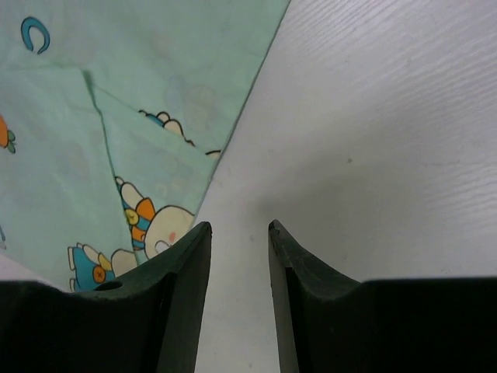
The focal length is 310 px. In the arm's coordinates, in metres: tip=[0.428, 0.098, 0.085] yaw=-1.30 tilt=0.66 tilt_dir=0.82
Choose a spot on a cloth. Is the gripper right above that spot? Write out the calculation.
Cloth: pixel (123, 95)
Where the gripper would land: (273, 194)
Offset right in the image ≈ -0.106 m
Offset up in the image ≈ 0.062 m
Image right, in the arm's axes = (cos(yaw), sin(yaw)) = (cos(-1.30), sin(-1.30)) = (0.267, -0.964)
Image up, in the arm's axes = (-sin(yaw), cos(yaw)) = (0.964, 0.267)
Move = offset right * image right + offset up * image up = -0.106 * (0.267, -0.964) + 0.062 * (0.964, 0.267) = (0.031, 0.119) m
New position = tip + move = (0.428, 0.098) + (0.031, 0.119) = (0.459, 0.217) m
Distance to move = sqrt(0.031^2 + 0.119^2) = 0.123 m
Lined up (within 0.02 m)? 0.123 >= 0.02, so no
